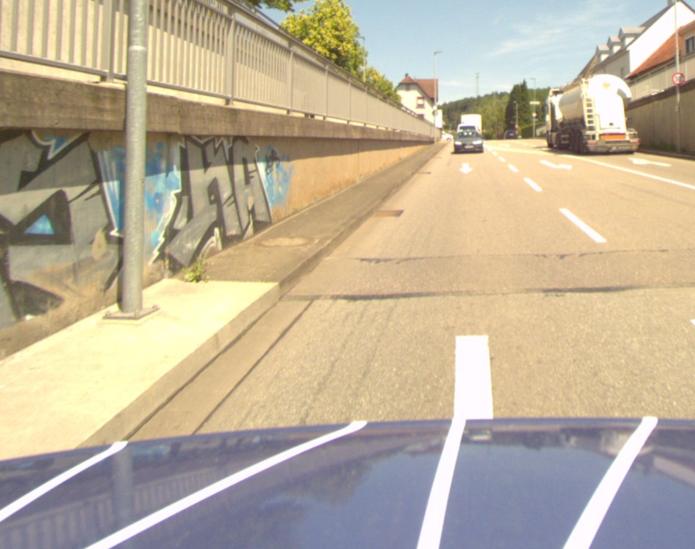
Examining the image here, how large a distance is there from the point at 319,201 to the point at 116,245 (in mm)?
6334

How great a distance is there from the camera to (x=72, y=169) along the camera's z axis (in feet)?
14.8

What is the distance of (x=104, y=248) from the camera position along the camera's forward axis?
502 cm

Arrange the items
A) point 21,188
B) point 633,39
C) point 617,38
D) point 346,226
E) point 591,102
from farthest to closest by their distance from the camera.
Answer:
1. point 617,38
2. point 633,39
3. point 591,102
4. point 346,226
5. point 21,188

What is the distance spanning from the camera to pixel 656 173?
56.0ft

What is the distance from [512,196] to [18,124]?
37.6 feet

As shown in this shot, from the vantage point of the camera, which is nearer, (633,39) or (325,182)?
(325,182)

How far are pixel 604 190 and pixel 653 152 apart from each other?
15615 mm

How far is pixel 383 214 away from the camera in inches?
445

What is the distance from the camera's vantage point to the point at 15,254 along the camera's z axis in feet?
13.6

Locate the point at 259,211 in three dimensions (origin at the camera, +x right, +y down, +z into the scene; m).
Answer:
(-1.13, -0.90, 8.15)

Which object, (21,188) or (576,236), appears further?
(576,236)

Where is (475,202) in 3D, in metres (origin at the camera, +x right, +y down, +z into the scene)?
(2.93, -1.58, 12.57)

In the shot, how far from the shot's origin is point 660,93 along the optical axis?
24644 mm

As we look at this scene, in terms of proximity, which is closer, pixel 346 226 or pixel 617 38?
pixel 346 226

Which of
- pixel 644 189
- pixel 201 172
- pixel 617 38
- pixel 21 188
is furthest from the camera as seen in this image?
pixel 617 38

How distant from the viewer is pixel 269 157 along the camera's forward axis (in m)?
8.36

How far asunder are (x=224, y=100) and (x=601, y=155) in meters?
20.8

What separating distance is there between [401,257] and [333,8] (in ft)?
101

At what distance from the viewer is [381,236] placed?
9092 millimetres

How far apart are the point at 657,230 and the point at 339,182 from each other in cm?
693

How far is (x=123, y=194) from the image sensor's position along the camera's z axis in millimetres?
4512

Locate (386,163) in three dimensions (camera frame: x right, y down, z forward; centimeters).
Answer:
(143, -387, 1983)
